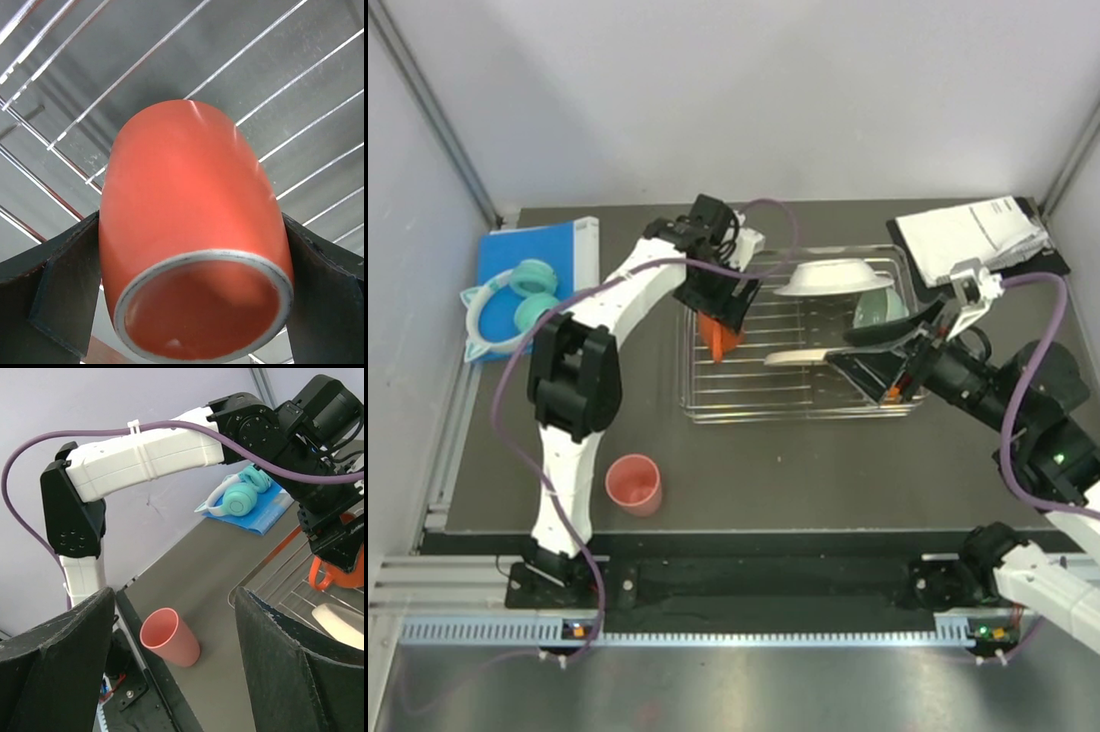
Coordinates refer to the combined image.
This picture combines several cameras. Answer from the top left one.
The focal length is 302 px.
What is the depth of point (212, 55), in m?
0.177
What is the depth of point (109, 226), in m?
0.104
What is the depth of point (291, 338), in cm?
11.8
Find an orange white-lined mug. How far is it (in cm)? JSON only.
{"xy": [188, 219], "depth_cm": 9.1}
